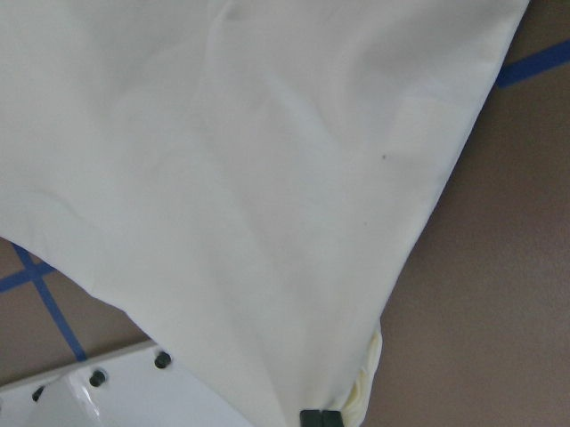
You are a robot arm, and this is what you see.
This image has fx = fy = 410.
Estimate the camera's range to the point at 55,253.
Roughly 0.279 m.
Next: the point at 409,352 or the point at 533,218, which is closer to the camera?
The point at 533,218.
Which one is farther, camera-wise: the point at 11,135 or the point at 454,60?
The point at 11,135.
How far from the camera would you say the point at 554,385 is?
Roughly 0.242 m.
